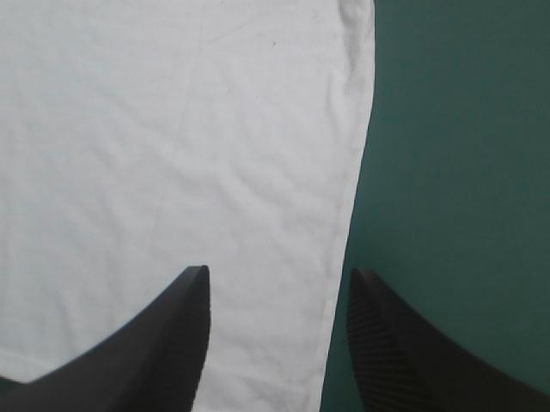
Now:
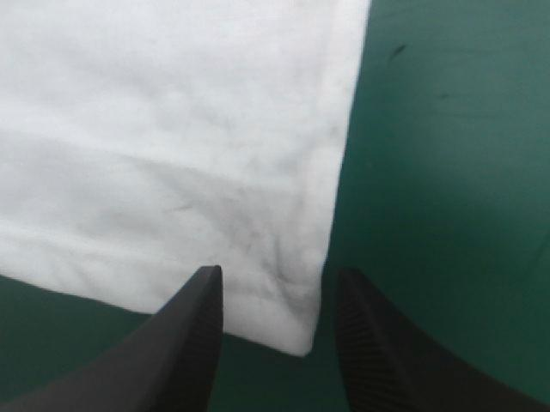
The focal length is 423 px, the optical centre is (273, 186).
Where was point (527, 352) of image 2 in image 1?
out of view
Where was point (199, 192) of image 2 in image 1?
[272, 395]
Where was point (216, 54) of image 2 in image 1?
[284, 338]
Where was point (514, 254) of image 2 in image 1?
out of view
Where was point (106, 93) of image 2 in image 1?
[237, 349]
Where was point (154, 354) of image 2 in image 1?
on the gripper
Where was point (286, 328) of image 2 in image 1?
out of view
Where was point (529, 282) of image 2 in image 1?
out of view
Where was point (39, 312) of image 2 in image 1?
out of view
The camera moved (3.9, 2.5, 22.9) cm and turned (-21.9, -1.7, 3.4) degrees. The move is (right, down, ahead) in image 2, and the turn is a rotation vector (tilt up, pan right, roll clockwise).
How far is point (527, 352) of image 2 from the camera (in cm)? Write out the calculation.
Match in image 1: out of view, so can't triangulate
Depth: about 12.7 cm
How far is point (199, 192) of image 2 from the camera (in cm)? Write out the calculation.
Match in image 1: (272, 395)
Lens distortion: small
Corrected for the turn = (272, 395) rotated by (21.9, 1.7, -3.4) degrees = (291, 218)
Shift in x = 291 - 199 = 92 px
Pixels from centre = 291 - 273 = 18 px
Depth = (focal length * move right - pixels from centre * move ahead) / shift = (423 * 3.9 - 18 * 22.9) / 92 = (1649.7 - 412.2) / 92 = 1237.5 / 92 = 13.5 cm
